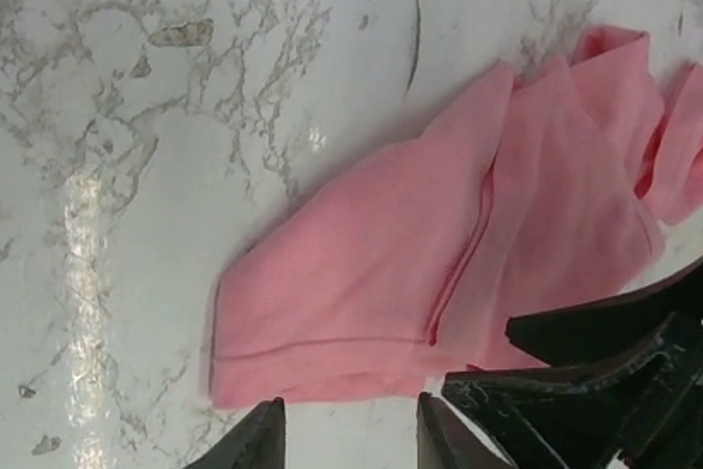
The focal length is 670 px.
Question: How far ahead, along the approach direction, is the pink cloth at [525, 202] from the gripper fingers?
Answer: approximately 19.4 cm

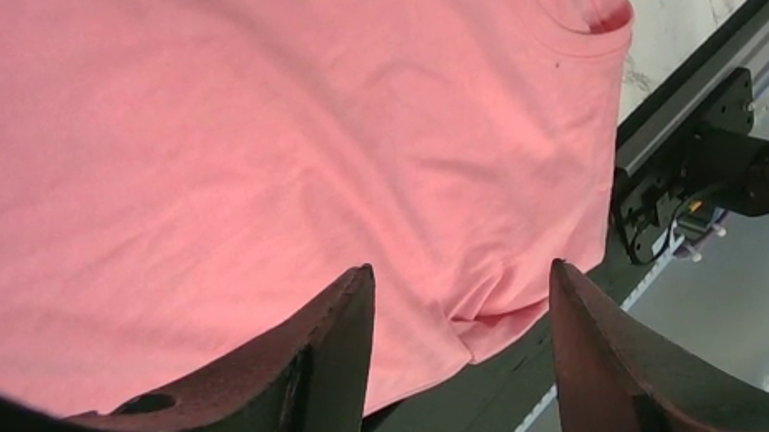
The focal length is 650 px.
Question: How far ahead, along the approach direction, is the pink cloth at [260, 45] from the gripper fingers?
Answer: approximately 14.4 cm

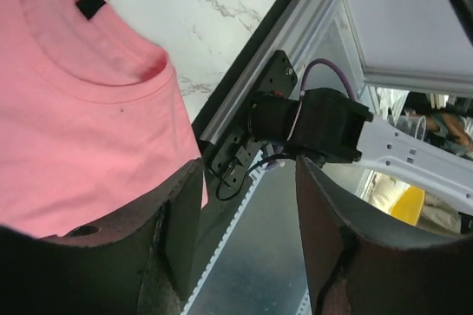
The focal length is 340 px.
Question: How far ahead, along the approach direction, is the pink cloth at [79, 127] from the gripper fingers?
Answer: approximately 9.9 cm

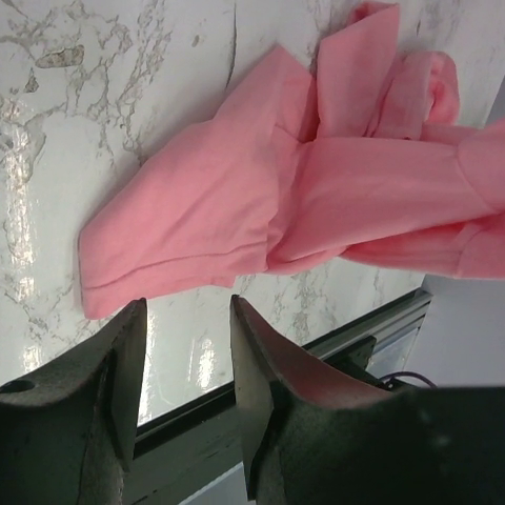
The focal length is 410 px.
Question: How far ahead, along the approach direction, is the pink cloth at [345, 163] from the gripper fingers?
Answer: approximately 17.4 cm

